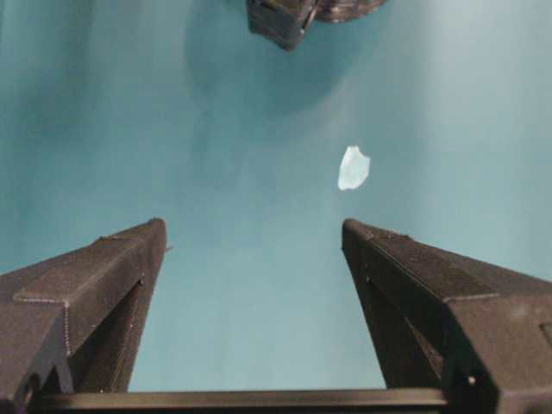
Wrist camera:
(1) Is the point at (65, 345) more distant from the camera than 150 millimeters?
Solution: No
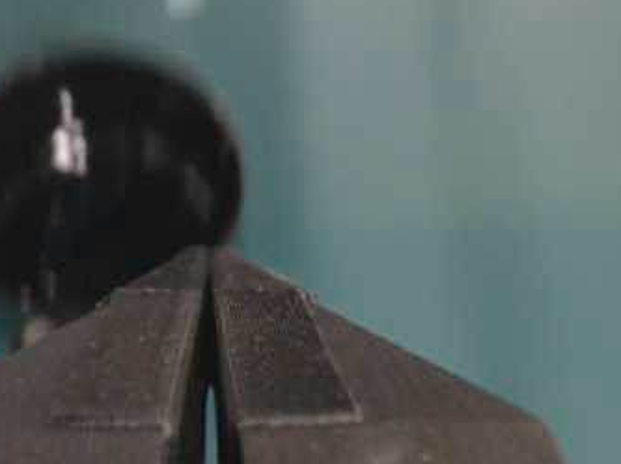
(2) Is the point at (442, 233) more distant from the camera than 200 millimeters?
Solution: Yes
